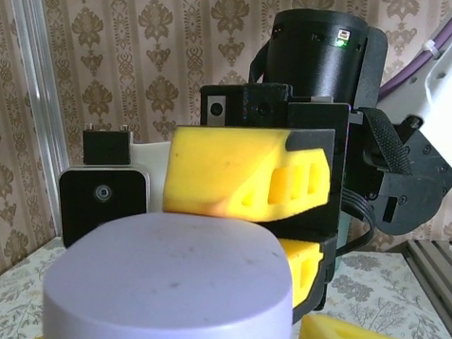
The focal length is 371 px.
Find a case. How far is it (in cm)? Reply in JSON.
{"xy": [167, 324], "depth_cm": 4.4}
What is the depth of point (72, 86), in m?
0.77
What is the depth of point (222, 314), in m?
0.05
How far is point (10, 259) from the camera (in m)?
0.71
